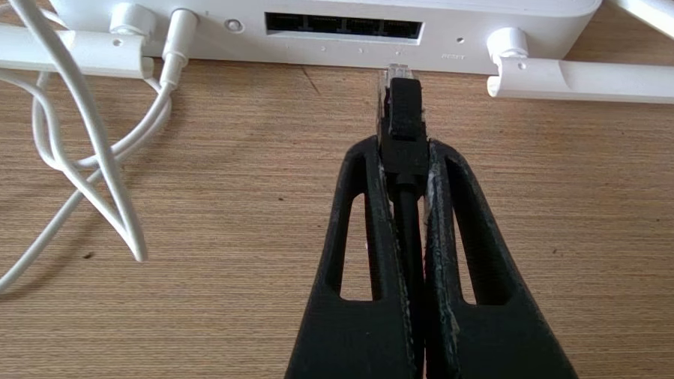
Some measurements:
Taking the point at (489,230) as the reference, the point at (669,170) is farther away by 7.6 centimeters.
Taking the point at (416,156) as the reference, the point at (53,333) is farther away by 2.9 centimeters.
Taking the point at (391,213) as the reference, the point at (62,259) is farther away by 4.9 centimeters.
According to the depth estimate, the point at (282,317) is 14.4 centimeters from the camera.
